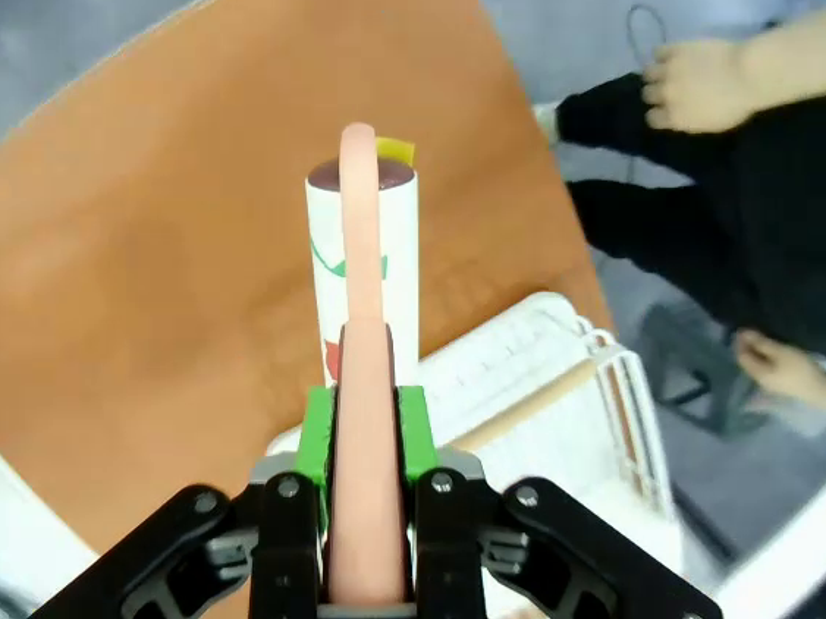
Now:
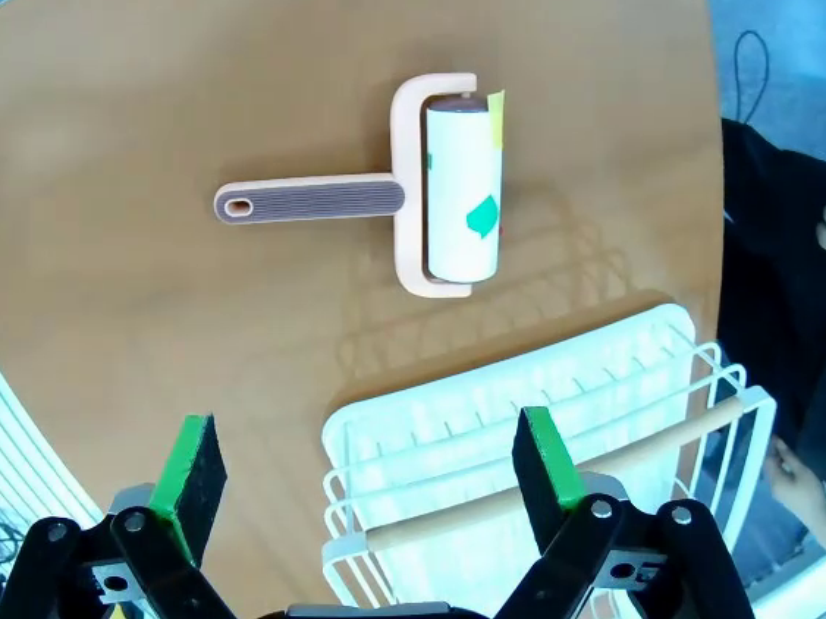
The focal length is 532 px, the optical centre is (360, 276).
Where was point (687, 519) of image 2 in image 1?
on the gripper
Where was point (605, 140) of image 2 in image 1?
[428, 174]
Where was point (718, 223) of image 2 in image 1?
[566, 210]
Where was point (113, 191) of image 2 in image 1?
[60, 307]
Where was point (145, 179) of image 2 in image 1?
[81, 294]
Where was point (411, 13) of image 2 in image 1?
[240, 123]
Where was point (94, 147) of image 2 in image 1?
[39, 277]
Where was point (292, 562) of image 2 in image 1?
hidden
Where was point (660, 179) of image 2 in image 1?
[492, 190]
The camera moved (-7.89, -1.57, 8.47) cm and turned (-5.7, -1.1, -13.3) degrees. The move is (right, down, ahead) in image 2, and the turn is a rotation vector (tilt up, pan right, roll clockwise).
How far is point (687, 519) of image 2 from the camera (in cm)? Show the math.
Same point in image 1: it moves with the camera, so can't triangulate
Depth ≈ 8.6 cm
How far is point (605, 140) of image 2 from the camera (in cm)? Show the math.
Same point in image 1: (428, 174)
Lens distortion: too large to triangulate
Depth ≈ 32.1 cm
